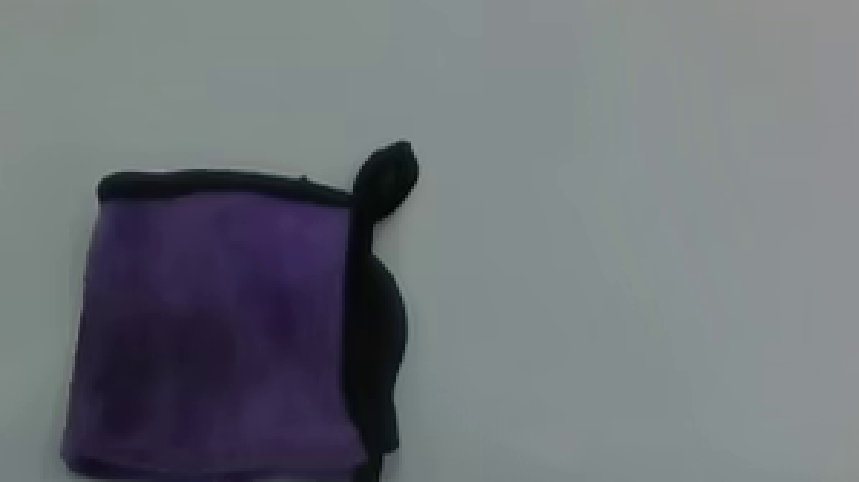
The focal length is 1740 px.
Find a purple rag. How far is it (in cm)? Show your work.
Position in the image: (228, 334)
Edge pixels: (83, 298), (407, 321)
Span in the image = sqrt((407 - 83)**2 + (321 - 298)**2) = 325 px
True span ~ 11.1 cm
Distance = focal length * true span / span in the image = 1740 * 11.1 / 325 = 59.4 cm
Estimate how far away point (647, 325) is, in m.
0.588
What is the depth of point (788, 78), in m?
0.640
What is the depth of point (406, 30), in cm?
66.8
